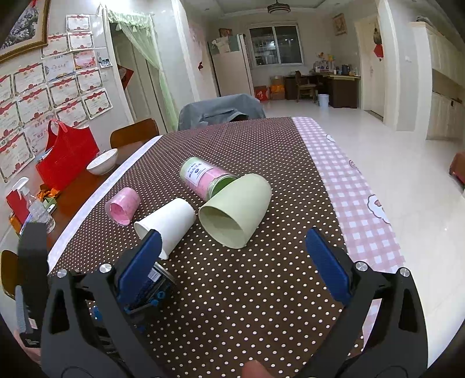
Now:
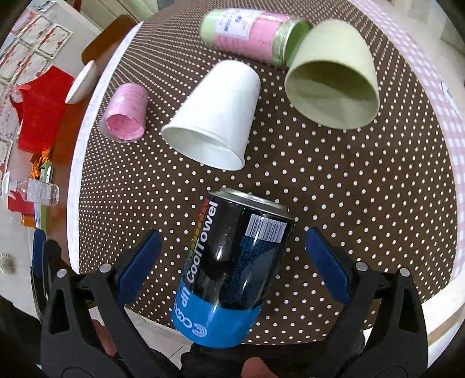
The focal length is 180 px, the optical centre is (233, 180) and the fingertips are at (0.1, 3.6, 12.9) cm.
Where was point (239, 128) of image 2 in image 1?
[172, 236]
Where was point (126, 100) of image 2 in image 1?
[125, 199]
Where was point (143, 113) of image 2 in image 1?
[132, 212]
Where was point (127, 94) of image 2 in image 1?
[127, 195]
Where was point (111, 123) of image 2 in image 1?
[112, 207]
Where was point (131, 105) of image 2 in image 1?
[127, 203]
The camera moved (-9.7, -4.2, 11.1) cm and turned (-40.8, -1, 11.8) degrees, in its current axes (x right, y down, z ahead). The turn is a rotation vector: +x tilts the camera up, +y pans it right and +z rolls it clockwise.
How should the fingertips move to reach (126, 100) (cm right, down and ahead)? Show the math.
In image 1: (125, 199)
Lens distortion: too large to triangulate
Depth by eye ≈ 19.1 cm
Right of the camera ≈ -14.1 cm
Down from the camera ≈ -10.6 cm
Offset = (right, down, depth) - fingertips = (-14.1, -10.6, 19.1) - (0.1, 3.6, 12.9) = (-14.2, -14.2, 6.2) cm
Would the fingertips close on that exact spot? no
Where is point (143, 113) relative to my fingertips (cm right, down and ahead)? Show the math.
In image 1: (132, 212)
Lens distortion: too large to triangulate
Depth by eye ≈ 20.5 cm
Right of the camera ≈ -11.9 cm
Down from the camera ≈ -8.8 cm
Offset = (right, down, depth) - fingertips = (-11.9, -8.8, 20.5) - (0.1, 3.6, 12.9) = (-12.0, -12.4, 7.6) cm
Would the fingertips close on that exact spot? no
